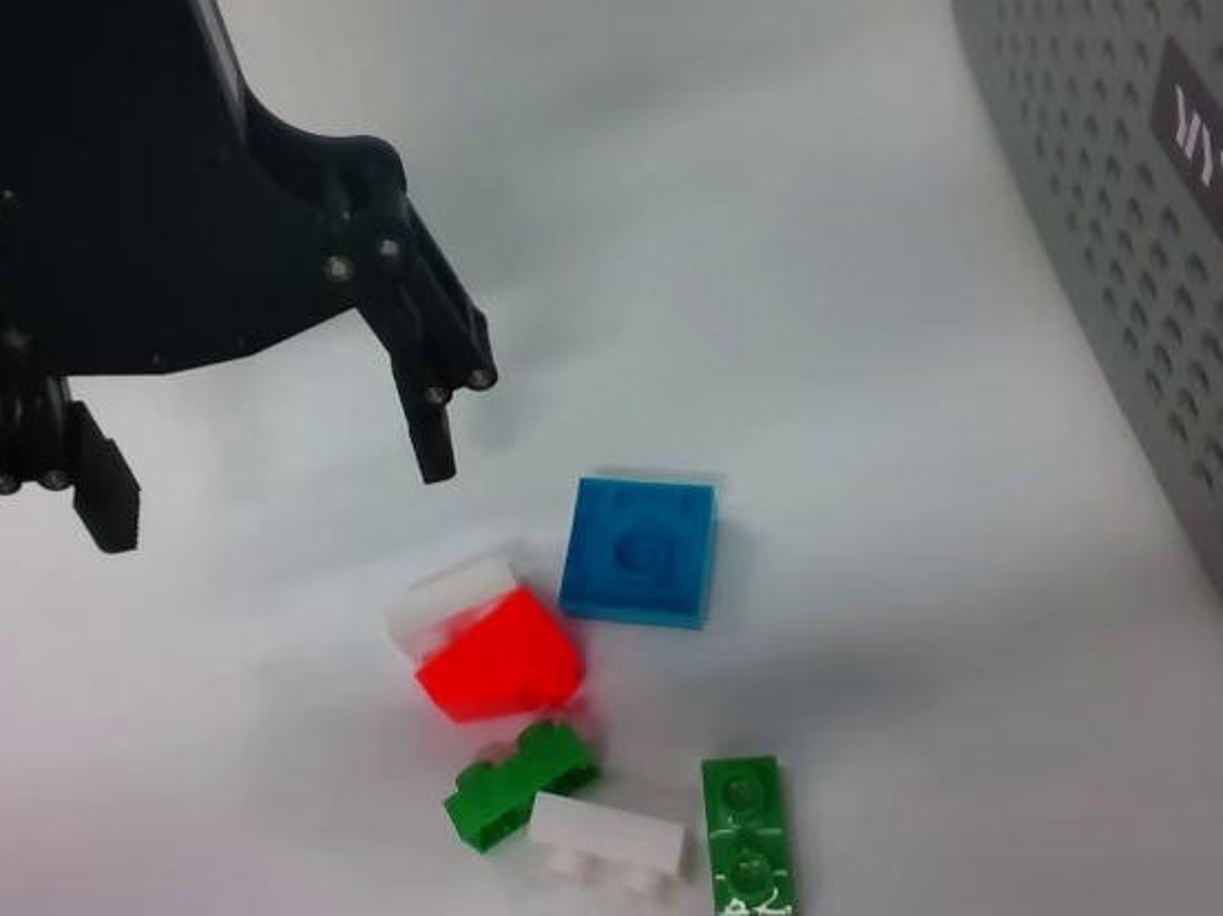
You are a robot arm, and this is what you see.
Length of the white block at pixel 450,600 (longest side)?
A: 10 mm B: 18 mm C: 31 mm D: 6 mm
C
What would you say the width of the white block at pixel 450,600 is? No need to be exact.
14 mm
